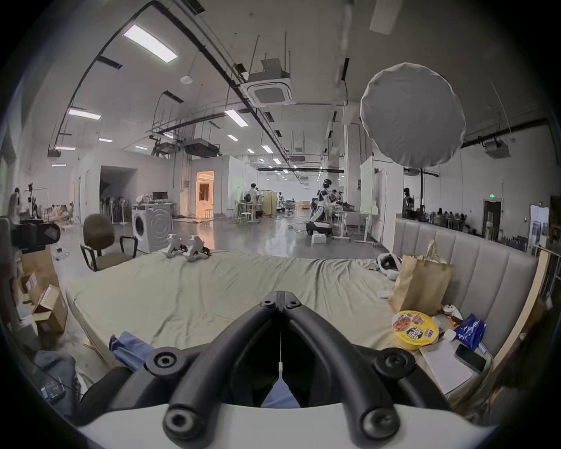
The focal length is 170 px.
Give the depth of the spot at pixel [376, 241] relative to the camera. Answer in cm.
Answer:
I'd estimate 377.3 cm.
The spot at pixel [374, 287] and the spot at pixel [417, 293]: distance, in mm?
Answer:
It's about 300 mm.
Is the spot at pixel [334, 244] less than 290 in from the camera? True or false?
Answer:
true
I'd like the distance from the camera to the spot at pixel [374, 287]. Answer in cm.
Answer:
Roughly 75.9 cm from the viewpoint.
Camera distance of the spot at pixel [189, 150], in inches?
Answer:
247.7 in from the camera.
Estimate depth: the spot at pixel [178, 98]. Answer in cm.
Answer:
I'd estimate 457.8 cm.
